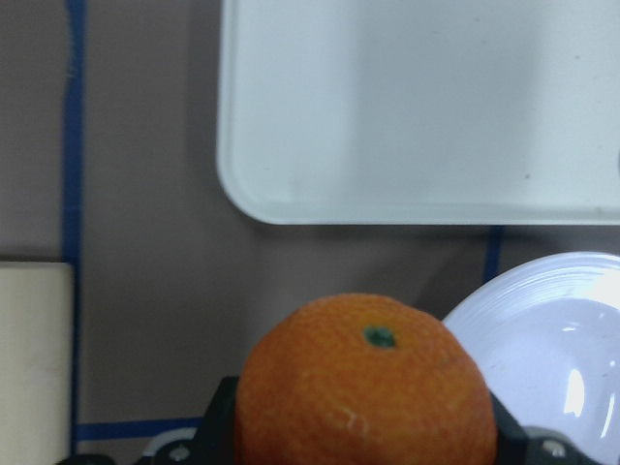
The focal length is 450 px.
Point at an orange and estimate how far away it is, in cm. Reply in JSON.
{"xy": [360, 380], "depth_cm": 11.1}
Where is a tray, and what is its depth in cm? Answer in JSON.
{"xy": [420, 111], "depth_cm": 24.9}
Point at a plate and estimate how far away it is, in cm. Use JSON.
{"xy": [539, 328], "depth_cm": 27.1}
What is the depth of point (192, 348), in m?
0.24
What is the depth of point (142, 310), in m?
0.23
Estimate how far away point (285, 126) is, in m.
0.23
